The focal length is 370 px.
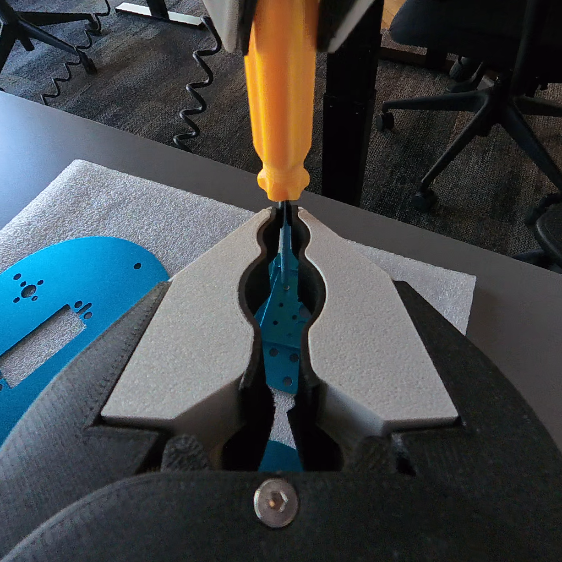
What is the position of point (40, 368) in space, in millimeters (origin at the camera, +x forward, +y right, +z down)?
(188, -118, 41)

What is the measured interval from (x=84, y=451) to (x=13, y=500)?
10 mm

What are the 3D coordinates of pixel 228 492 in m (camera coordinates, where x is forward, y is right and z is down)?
(0.055, -0.007, 0.029)

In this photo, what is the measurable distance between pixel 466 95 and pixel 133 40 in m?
1.616

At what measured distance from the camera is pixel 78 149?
27.9 cm

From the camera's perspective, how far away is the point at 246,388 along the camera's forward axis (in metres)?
0.073

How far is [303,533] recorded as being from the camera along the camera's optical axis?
0.051 metres

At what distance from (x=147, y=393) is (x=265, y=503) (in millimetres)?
30

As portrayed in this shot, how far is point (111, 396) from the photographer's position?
0.071 meters

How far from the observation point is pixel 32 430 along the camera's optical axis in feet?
0.220

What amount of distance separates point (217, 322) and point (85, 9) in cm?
268.9

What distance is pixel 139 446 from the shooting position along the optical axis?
6.4 centimetres

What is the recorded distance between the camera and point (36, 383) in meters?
0.185

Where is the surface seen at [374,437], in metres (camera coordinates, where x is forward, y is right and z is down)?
(0.064, 0.016, 0.025)

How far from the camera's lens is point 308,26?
0.078m

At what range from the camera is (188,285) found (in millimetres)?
96
